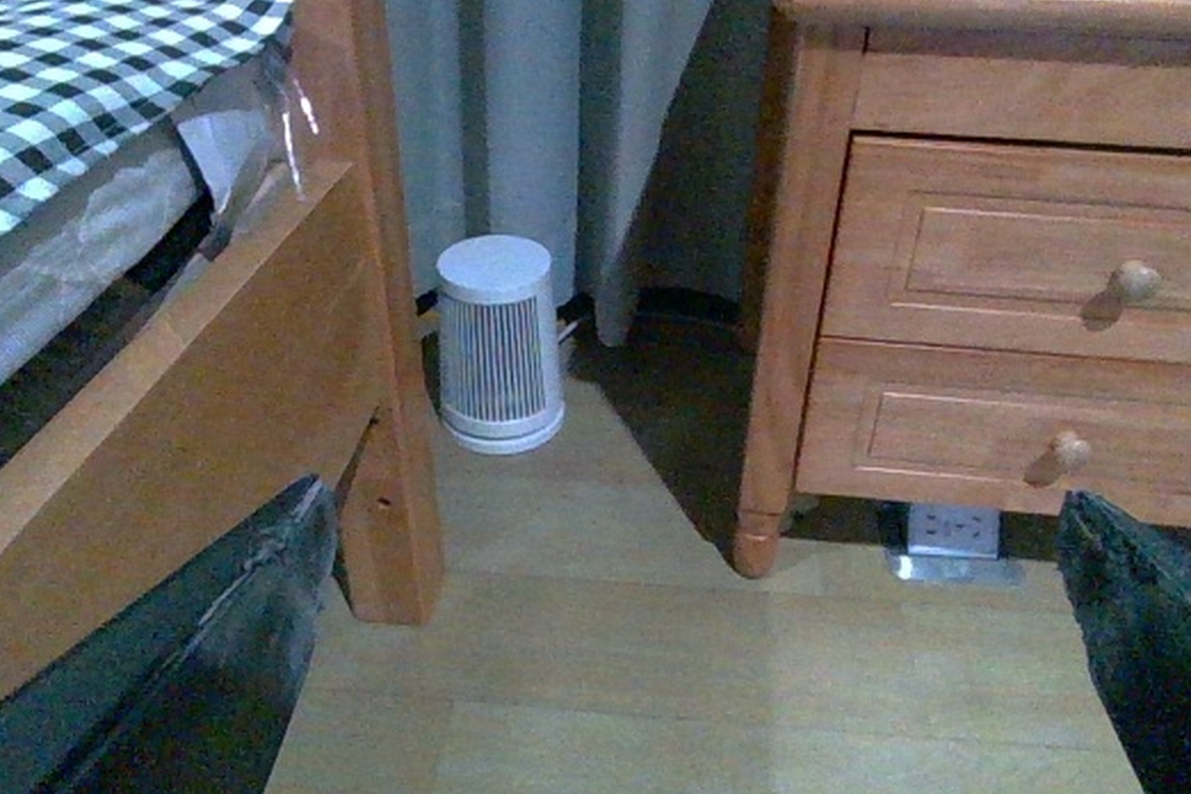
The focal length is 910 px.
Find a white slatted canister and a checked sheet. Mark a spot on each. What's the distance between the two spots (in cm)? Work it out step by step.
White slatted canister: pixel (496, 347), depth: about 87.3 cm
Checked sheet: pixel (44, 85), depth: about 32.1 cm
Offset across the image: about 14.0 cm
Depth offset = 87.3 - 32.1 = 55.2 cm
Total distance = sqrt(offset across the image^2 + depth offset^2) = sqrt(14.0^2 + 55.2^2) = 56.9 cm
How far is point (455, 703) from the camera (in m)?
0.69
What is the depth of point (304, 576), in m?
0.09
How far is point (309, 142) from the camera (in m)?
0.49
